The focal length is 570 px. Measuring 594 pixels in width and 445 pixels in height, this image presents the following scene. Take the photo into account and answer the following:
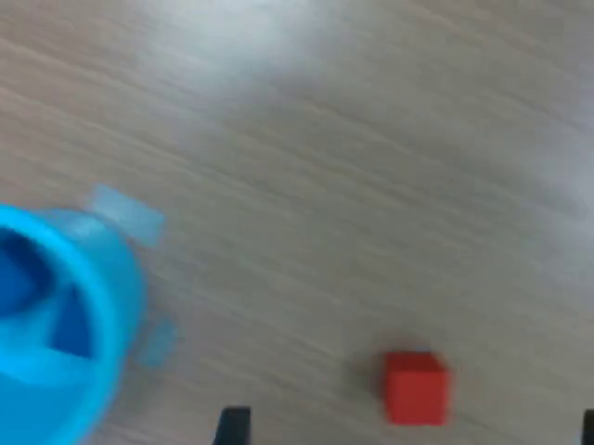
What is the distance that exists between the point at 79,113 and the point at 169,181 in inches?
1.94

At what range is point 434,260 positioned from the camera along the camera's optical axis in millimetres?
269

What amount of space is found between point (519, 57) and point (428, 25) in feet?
0.14

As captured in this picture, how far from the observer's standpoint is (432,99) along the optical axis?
25.9 centimetres

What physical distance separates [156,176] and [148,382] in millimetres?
98

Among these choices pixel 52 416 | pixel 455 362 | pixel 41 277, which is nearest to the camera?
pixel 52 416

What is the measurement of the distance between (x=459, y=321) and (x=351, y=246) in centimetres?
6.4

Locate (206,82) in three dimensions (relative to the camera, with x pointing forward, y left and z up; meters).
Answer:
(0.256, 0.040, 0.064)

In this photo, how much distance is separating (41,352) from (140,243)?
6.6 cm

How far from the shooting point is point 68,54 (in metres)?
0.25

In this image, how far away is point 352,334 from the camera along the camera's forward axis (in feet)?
0.89

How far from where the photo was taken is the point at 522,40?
25.7 cm

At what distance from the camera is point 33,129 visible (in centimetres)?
25.7

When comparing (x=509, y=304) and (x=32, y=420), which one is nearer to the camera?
(x=32, y=420)

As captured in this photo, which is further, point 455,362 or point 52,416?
point 455,362

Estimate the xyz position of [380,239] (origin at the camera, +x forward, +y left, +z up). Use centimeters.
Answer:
(26.7, -4.0, -0.7)

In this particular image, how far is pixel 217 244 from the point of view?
10.44 inches

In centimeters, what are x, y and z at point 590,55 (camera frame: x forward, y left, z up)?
(25.9, -13.3, 7.6)

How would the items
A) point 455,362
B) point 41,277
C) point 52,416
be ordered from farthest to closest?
1. point 455,362
2. point 41,277
3. point 52,416

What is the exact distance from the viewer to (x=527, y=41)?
257mm

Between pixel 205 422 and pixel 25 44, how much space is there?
7.56 inches

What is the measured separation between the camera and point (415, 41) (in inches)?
10.07

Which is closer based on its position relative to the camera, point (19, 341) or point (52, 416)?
point (52, 416)
